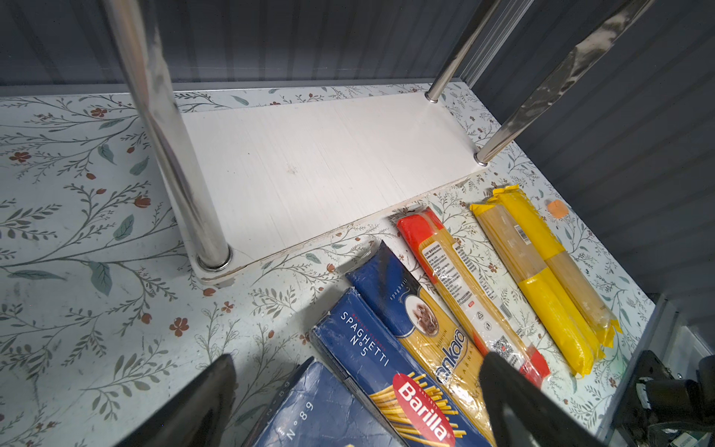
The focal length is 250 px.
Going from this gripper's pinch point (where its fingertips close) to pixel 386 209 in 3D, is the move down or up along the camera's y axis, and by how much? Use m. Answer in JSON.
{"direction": "up", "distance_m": 0.069}

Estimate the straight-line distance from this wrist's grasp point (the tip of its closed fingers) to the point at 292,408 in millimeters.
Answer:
149

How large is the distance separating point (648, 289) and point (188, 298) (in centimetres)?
92.7

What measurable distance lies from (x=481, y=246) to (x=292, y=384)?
391 mm

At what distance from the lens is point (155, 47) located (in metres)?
0.087

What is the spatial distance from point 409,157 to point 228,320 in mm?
330

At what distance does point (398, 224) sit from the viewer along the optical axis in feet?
1.306

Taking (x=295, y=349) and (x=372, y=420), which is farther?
(x=295, y=349)

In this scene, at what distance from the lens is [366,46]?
551mm

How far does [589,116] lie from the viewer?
60.3 cm

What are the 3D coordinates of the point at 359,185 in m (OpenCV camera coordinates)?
(0.002, -0.048, 0.342)

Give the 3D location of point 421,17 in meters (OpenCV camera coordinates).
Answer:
(0.142, -0.429, 0.559)

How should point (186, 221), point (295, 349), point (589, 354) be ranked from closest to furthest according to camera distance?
point (186, 221) → point (295, 349) → point (589, 354)

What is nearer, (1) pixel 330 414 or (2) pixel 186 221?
(2) pixel 186 221

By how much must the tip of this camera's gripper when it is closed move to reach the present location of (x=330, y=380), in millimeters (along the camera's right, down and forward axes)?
(-23, 78, 126)

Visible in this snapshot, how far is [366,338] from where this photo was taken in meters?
0.275

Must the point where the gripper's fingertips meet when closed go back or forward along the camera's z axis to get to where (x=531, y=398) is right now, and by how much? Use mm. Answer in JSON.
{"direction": "back", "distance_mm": 23}

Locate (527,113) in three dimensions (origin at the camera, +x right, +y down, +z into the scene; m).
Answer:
(0.265, -0.161, 0.392)

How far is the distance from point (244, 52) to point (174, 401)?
1.701 feet

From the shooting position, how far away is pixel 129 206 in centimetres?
29.3

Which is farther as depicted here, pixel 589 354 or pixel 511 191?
pixel 511 191

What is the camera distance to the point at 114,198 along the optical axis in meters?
0.292

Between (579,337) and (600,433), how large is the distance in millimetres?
122

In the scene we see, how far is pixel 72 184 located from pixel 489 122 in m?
0.831

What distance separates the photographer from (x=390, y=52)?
0.596 metres

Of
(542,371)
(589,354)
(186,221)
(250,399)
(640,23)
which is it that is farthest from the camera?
(640,23)

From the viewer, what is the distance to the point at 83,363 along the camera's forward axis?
0.222 m
